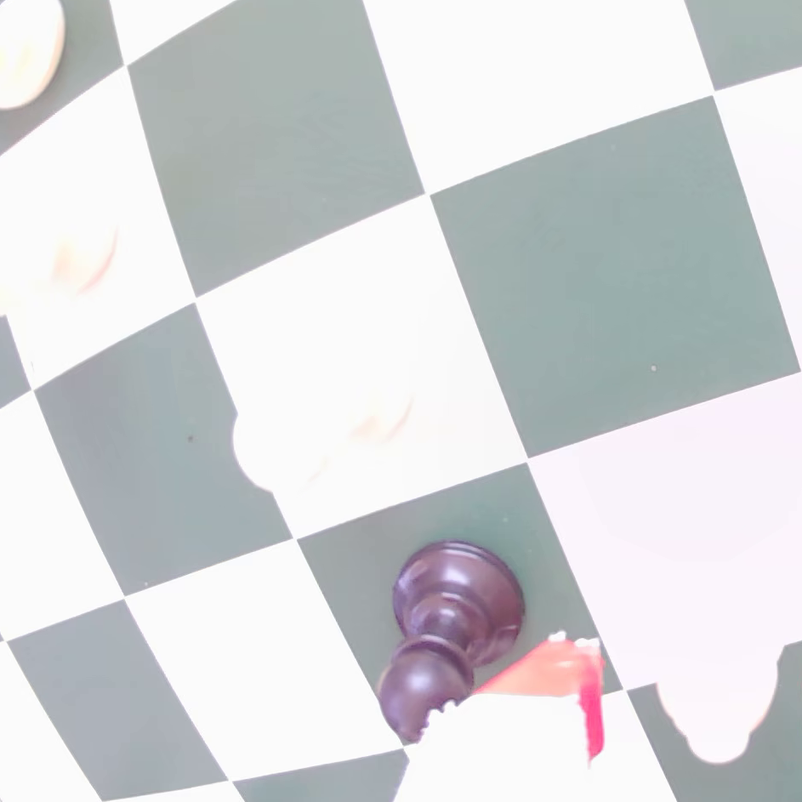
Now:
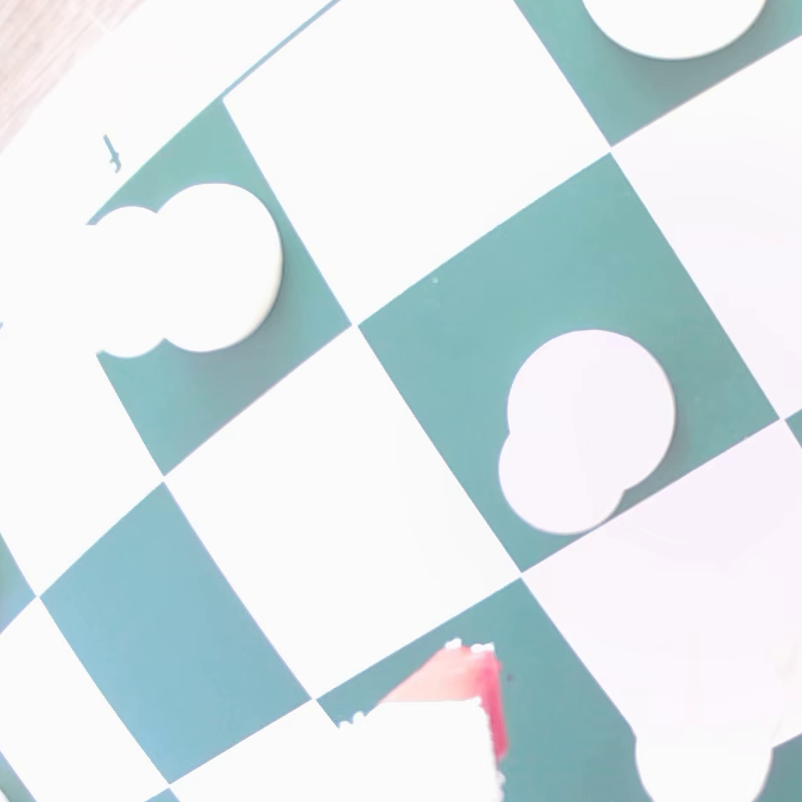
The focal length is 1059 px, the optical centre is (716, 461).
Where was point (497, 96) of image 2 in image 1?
out of view
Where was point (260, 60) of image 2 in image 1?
out of view
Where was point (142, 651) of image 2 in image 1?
out of view
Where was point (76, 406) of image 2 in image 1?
out of view
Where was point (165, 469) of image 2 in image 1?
out of view
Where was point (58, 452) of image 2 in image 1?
out of view
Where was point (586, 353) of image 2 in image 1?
out of view
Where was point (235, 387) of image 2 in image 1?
out of view
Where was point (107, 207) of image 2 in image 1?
out of view
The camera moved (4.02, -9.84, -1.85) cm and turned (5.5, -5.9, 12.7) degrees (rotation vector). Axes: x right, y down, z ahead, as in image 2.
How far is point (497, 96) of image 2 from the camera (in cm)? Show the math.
In image 1: out of view, so can't triangulate
Depth by eye ≈ 11.5 cm
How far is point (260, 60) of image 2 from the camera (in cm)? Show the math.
In image 1: out of view, so can't triangulate
Depth by eye ≈ 11.3 cm
